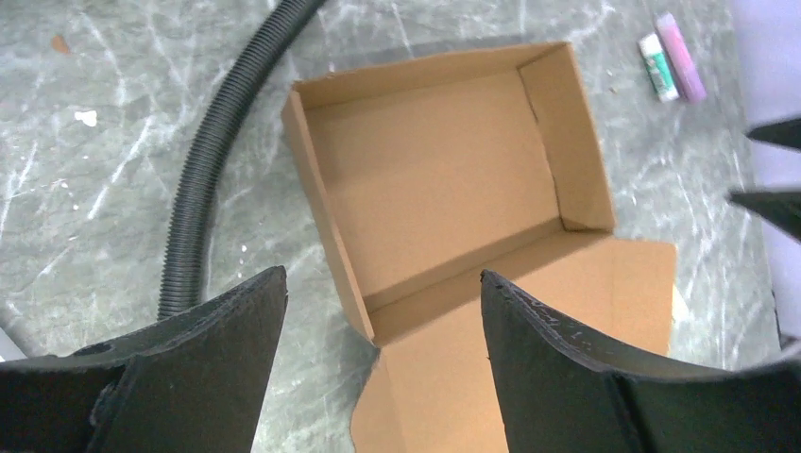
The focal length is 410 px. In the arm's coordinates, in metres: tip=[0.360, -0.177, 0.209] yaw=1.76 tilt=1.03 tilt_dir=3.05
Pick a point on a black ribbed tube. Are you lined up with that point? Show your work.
Black ribbed tube: pixel (181, 276)
Going straight down, the gripper lands at: (293, 267)
Error right in the image ≈ -0.078 m
Error up in the image ≈ -0.005 m
Image right, in the arm's axes = (cos(yaw), sin(yaw)) = (cos(1.76), sin(1.76)) = (-0.188, 0.982)
Image up, in the arm's axes = (-sin(yaw), cos(yaw)) = (-0.982, -0.188)
Move = error right × image right + error up × image up = -0.078 × (-0.188, 0.982) + (-0.005) × (-0.982, -0.188) = (0.020, -0.076) m
New position = tip + move = (0.360, -0.177) + (0.020, -0.076) = (0.380, -0.253) m
Distance to move = √(0.020² + (-0.076)²) = 0.079 m
Lined up (within 0.02 m)? 0.079 ≥ 0.02, so no
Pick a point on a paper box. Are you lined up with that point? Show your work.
Paper box: pixel (443, 142)
Going straight down, the gripper lands at: (293, 267)
Error right in the image ≈ 0.133 m
Error up in the image ≈ 0.117 m
Image right, in the arm's axes = (cos(yaw), sin(yaw)) = (cos(1.76), sin(1.76)) = (-0.188, 0.982)
Image up, in the arm's axes = (-sin(yaw), cos(yaw)) = (-0.982, -0.188)
Move = error right × image right + error up × image up = 0.133 × (-0.188, 0.982) + 0.117 × (-0.982, -0.188) = (-0.140, 0.109) m
New position = tip + move = (0.360, -0.177) + (-0.140, 0.109) = (0.220, -0.068) m
Distance to move = √((-0.140)² + 0.109²) = 0.177 m
Lined up (within 0.02 m)? 0.177 ≥ 0.02, so no
